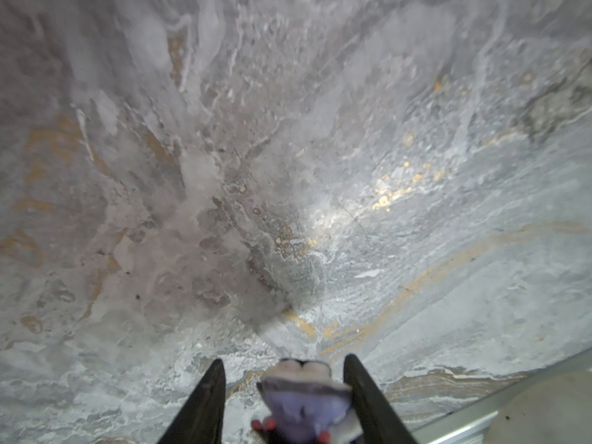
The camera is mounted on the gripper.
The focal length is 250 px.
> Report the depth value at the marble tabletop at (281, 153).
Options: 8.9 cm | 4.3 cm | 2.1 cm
8.9 cm
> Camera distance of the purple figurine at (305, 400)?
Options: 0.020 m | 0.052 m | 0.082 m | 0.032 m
0.082 m
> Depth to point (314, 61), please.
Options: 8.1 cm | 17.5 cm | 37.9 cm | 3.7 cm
8.1 cm
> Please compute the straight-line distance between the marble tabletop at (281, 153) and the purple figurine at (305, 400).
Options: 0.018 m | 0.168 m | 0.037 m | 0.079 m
0.079 m
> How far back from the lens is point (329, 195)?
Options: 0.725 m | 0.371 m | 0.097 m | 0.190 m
0.097 m
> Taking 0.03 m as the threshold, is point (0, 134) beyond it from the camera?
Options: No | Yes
Yes
